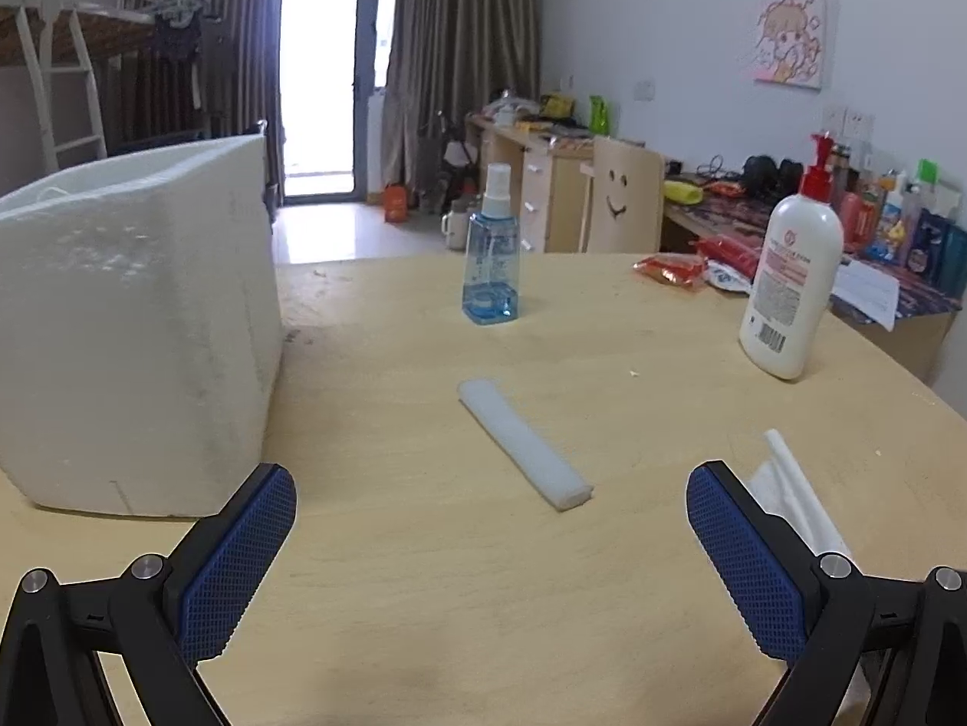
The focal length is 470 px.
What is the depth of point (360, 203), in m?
3.578
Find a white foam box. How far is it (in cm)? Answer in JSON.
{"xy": [104, 314], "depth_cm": 13.5}
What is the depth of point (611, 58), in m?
2.149
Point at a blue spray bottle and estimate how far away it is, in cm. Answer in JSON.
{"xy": [492, 255], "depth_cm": 37.4}
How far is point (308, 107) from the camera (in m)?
3.250
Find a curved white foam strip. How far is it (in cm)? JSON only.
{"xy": [544, 466], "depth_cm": 24.1}
